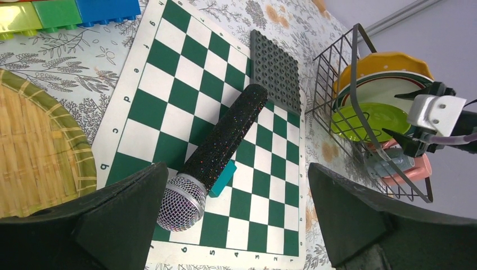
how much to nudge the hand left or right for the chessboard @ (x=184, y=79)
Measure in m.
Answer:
0.068 metres left
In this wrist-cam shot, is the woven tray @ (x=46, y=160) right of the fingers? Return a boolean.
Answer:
false
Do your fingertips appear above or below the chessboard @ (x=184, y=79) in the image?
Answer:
below
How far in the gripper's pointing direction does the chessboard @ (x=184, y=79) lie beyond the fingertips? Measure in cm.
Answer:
17.4 centimetres
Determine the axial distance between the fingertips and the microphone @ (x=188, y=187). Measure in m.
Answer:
0.027 metres
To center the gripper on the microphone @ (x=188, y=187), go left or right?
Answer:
left
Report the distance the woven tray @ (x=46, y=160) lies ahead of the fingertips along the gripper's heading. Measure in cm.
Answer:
2.3 centimetres
